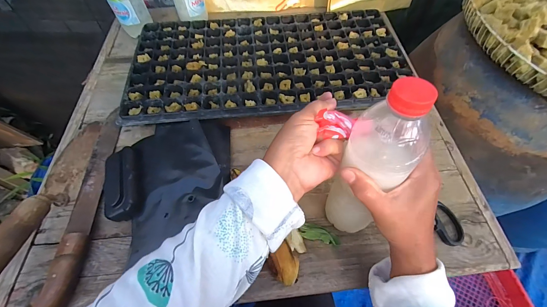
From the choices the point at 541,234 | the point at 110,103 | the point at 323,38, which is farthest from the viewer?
the point at 541,234

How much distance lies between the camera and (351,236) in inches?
13.53

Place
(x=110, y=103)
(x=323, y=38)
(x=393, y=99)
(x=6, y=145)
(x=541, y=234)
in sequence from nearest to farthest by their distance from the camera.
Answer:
(x=393, y=99)
(x=110, y=103)
(x=323, y=38)
(x=541, y=234)
(x=6, y=145)

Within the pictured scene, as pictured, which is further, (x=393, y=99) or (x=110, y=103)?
(x=110, y=103)

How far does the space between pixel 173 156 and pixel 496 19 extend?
56.4cm

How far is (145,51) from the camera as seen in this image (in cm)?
48.4

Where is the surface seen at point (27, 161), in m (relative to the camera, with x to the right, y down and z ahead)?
(-0.994, 0.031, 1.015)

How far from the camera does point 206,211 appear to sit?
0.739 feet

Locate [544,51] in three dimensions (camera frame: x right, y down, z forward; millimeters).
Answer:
(418, -156, 372)

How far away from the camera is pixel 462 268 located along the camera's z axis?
326mm

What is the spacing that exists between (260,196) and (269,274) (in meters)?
0.154

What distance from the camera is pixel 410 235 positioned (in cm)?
23.1

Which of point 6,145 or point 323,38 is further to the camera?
point 6,145

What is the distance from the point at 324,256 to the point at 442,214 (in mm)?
190

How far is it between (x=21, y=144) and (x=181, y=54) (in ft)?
3.639

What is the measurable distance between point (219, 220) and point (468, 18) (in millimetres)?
546

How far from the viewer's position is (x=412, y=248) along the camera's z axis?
23.3 centimetres

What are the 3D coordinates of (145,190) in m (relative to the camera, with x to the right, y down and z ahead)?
(-0.184, 0.053, 0.358)

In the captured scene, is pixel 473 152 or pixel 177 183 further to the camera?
pixel 473 152

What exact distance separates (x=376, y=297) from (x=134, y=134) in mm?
428

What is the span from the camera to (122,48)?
55.3cm

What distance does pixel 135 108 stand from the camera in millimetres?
415

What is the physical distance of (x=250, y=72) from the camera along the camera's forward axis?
1.508 ft
